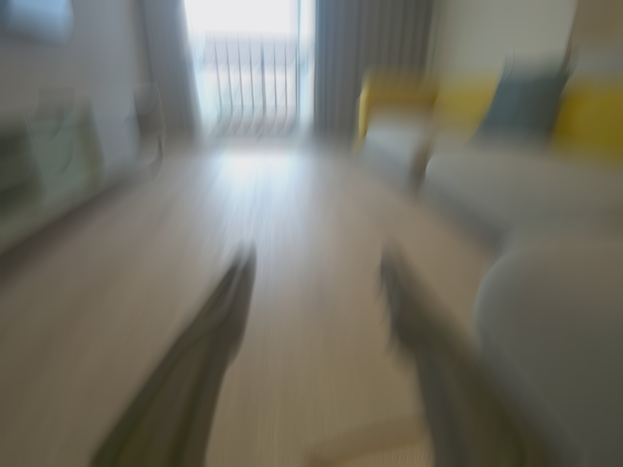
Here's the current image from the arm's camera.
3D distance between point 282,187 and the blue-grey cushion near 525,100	1.40 metres
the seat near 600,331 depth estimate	0.42 metres
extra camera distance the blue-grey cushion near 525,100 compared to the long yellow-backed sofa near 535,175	0.49 metres
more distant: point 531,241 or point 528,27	point 528,27
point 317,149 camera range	3.03 metres
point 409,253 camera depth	1.23 metres
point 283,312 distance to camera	0.92 metres
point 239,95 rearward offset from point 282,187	1.41 metres
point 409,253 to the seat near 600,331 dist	0.81 metres
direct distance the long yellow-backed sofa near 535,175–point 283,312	0.96 metres
